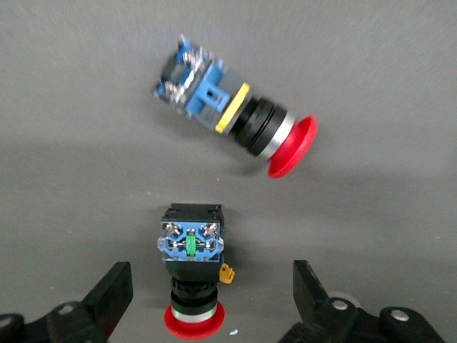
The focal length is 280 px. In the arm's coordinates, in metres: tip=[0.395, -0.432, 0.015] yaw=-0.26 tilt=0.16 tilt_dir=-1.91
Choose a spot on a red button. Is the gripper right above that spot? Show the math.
Red button: pixel (191, 279)
Spot straight below the gripper: (213, 279)
Error right in the image ≈ -0.011 m
Error up in the image ≈ 0.007 m
Image right, in the arm's axes = (cos(yaw), sin(yaw)) = (cos(-0.26), sin(-0.26)) = (0.966, -0.257)
Image up, in the arm's axes = (-sin(yaw), cos(yaw)) = (0.257, 0.966)
Move = error right * image right + error up * image up = -0.011 * (0.966, -0.257) + 0.007 * (0.257, 0.966) = (-0.009, 0.010) m
Goal = tip + move = (0.395, -0.432) + (-0.009, 0.010) = (0.386, -0.422) m
Length of the move = sqrt((-0.009)^2 + 0.010^2) = 0.013 m
Lined up (within 0.02 m)? 0.013 < 0.02, so yes
